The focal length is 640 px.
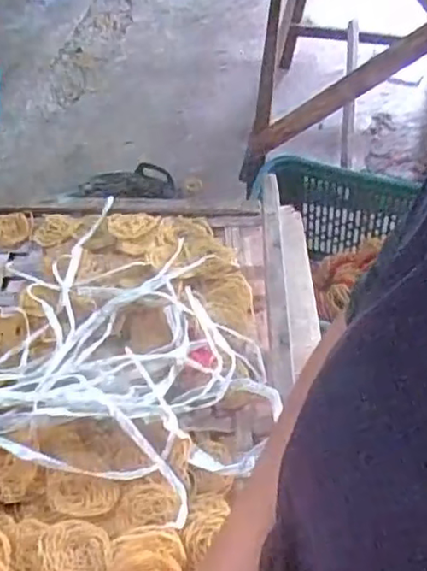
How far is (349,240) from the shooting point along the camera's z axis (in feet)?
4.919

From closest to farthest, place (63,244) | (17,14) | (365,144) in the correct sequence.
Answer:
(63,244) → (365,144) → (17,14)

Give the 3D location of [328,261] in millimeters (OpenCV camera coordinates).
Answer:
(261, -56, 1440)

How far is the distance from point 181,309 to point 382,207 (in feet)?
2.717

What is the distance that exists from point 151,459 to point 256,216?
13.86 inches

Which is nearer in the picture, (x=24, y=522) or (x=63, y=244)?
(x=24, y=522)

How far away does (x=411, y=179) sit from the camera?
1794 mm

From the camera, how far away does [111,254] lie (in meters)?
0.794

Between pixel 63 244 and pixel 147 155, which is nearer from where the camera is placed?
pixel 63 244

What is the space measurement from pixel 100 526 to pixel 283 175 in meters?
0.982

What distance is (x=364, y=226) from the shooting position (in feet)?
4.783

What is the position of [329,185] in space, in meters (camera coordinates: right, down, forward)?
(0.261, -0.225, 1.418)

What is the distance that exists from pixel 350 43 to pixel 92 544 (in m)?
1.639

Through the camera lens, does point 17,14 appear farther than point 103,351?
Yes

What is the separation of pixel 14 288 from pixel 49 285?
68 mm

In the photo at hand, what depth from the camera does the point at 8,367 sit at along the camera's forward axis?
2.195ft

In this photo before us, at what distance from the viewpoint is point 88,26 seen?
7.212 ft

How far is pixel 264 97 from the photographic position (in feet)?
4.707

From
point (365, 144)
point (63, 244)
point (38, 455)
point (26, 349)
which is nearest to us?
point (38, 455)

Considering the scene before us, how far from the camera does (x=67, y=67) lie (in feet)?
6.910

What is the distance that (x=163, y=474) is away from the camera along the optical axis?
0.609 meters

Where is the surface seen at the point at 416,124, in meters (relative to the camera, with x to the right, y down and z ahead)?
(0.616, -0.489, 1.895)

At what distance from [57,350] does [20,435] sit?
0.315 ft
